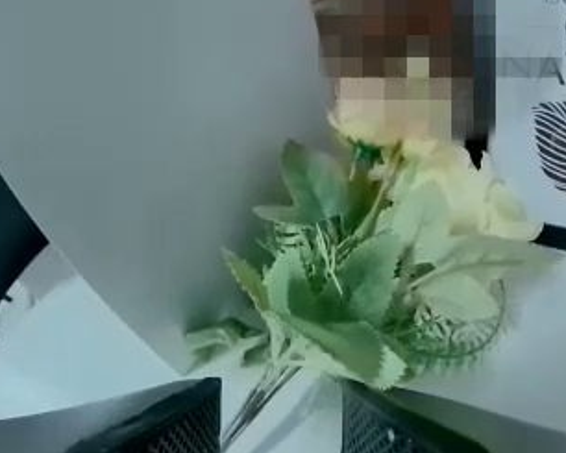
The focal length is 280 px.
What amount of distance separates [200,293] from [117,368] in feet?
0.36

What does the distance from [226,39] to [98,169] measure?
10.1cm

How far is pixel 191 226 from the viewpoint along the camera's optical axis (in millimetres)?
147

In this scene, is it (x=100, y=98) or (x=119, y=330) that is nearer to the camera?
(x=100, y=98)

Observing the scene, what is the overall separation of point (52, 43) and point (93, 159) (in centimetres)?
5.2

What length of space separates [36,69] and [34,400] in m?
0.28

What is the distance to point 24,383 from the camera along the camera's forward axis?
0.649 feet

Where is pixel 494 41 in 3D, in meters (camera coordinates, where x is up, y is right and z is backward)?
(0.116, 0.130, -0.134)

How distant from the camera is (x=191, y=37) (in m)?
0.13

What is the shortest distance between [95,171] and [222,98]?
0.08m

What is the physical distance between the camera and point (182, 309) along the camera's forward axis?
0.487ft

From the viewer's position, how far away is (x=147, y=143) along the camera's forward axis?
12.2 cm

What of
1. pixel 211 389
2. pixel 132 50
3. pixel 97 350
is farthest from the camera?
pixel 97 350

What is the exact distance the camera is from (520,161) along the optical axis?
15.3 centimetres

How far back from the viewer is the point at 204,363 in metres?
0.15

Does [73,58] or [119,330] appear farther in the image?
[119,330]

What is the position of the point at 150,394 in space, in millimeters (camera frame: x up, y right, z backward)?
(-51, -40, -71)

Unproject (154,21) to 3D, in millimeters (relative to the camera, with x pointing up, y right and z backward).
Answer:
(100, -61, -112)

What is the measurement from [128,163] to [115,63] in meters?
0.05

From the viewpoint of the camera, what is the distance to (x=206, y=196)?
0.496 feet

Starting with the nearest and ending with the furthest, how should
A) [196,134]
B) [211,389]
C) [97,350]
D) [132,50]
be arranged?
1. [211,389]
2. [132,50]
3. [196,134]
4. [97,350]

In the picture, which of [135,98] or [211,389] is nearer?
[211,389]

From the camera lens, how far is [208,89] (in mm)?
142
